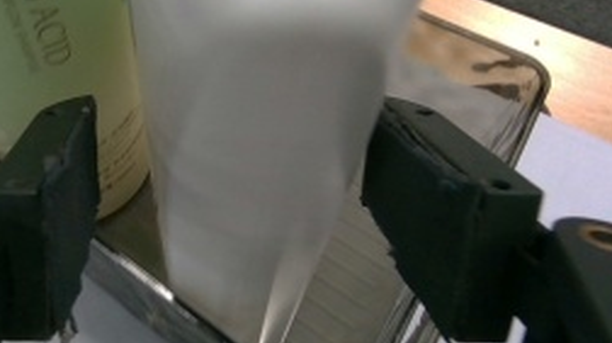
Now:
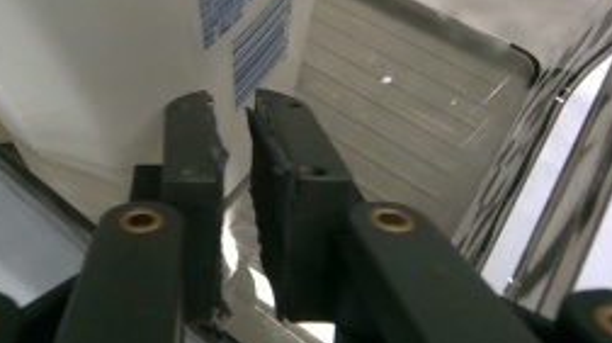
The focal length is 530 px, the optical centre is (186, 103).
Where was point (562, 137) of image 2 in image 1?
hidden
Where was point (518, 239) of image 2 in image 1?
hidden
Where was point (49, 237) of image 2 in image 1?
[101, 298]
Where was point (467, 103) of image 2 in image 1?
hidden
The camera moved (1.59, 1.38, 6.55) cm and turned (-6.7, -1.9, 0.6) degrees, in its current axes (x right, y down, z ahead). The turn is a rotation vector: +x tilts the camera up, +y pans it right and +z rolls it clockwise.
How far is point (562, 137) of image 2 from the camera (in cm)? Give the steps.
In image 1: hidden, so can't triangulate
Estimated depth: about 17.6 cm
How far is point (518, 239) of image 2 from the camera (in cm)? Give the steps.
In image 1: hidden, so can't triangulate
Estimated depth: about 16.1 cm
